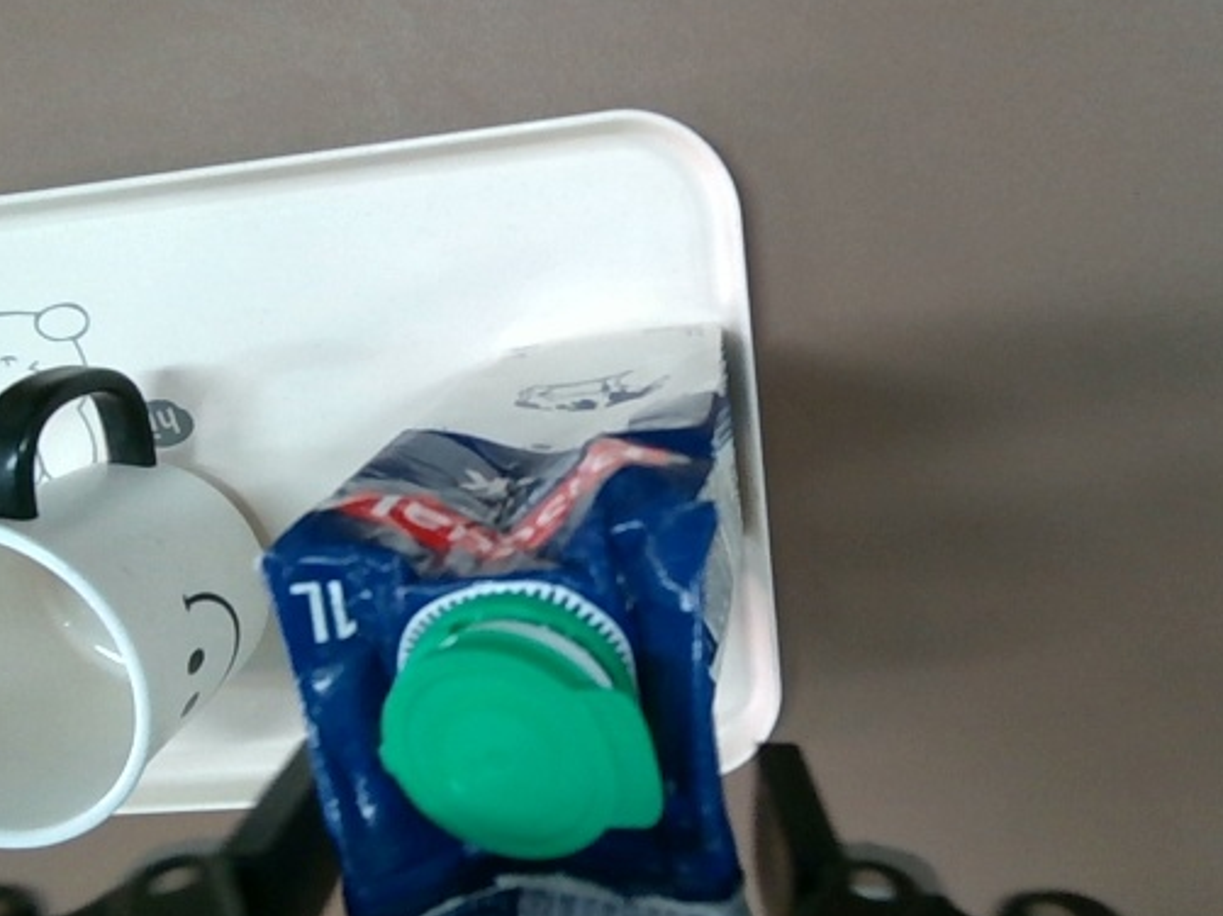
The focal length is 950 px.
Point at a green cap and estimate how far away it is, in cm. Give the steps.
Pixel: (512, 729)
Endpoints: (476, 585), (543, 859)
Size in the image = √((543 - 476)² + (859 - 585)²) = 282 px
Actual size ≈ 3.5 cm
Distance = focal length × actual size / size in the image = 950 × 3.5 / 282 = 11.8 cm
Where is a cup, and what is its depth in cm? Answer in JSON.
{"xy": [25, 644], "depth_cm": 30.8}
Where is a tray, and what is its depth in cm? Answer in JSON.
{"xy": [286, 303], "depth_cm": 30.6}
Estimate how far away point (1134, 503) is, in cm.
30.2
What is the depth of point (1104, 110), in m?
0.275
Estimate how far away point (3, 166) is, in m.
0.305
